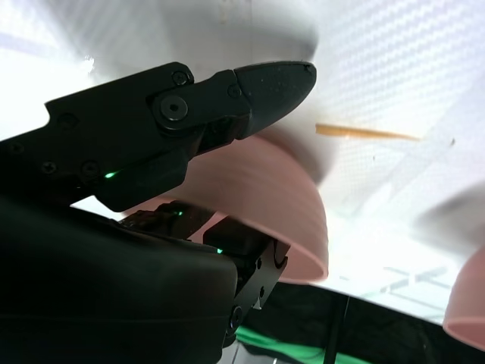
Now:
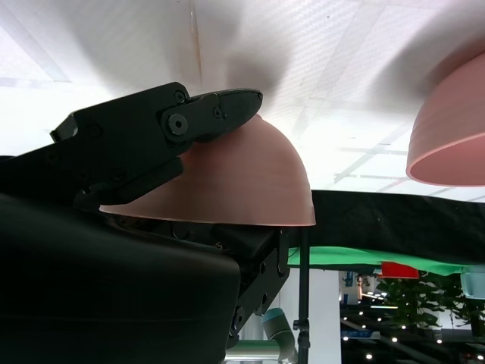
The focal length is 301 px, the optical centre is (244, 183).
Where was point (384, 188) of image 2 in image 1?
[429, 316]
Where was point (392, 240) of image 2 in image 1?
out of view
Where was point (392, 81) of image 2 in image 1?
[439, 222]
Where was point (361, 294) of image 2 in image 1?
out of view
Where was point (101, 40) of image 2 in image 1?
hidden
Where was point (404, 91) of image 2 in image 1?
[453, 233]
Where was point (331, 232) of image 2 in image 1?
[365, 343]
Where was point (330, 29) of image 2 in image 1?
[376, 167]
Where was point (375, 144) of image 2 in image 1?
[421, 271]
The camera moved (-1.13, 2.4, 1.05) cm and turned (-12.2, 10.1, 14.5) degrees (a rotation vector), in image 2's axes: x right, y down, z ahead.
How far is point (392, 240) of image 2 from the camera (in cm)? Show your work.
In image 1: out of view, so can't triangulate
Depth ≈ 77.0 cm
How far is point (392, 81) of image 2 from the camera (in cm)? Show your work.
In image 1: (439, 222)
Lens distortion: small
With the camera's turn undone = (439, 222) rotated by (12.2, -10.1, -14.5) degrees = (368, 118)
Disparity in y = 118 − 81 = 37 px
Pixels from centre = 118 − 183 = -65 px
Depth = (focal length × move down − pixels from centre × move ahead) ÷ disparity = (301 × 2.4 − (-65) × 1.05) ÷ 37 = (722.4 − (-68.25)) ÷ 37 = 790.65 ÷ 37 = 21.4 cm
